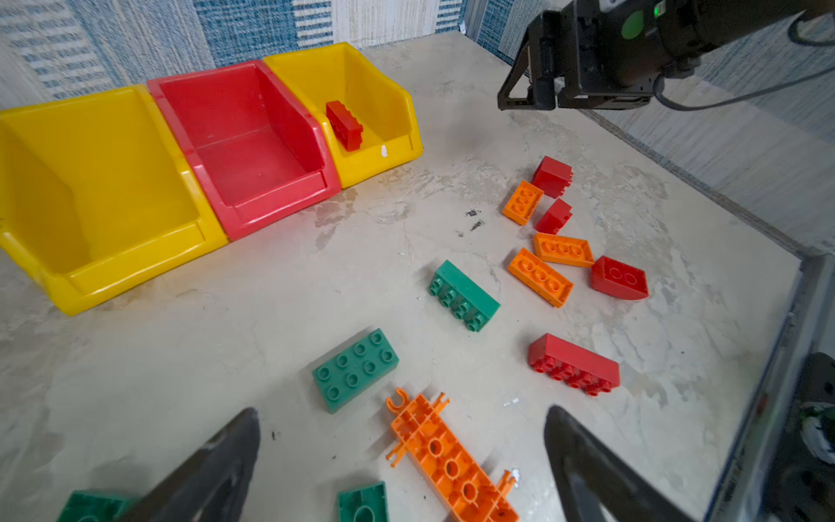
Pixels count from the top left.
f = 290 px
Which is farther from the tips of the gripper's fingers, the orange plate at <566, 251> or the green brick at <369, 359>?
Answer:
orange plate
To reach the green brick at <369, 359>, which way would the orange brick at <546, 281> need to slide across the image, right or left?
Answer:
left
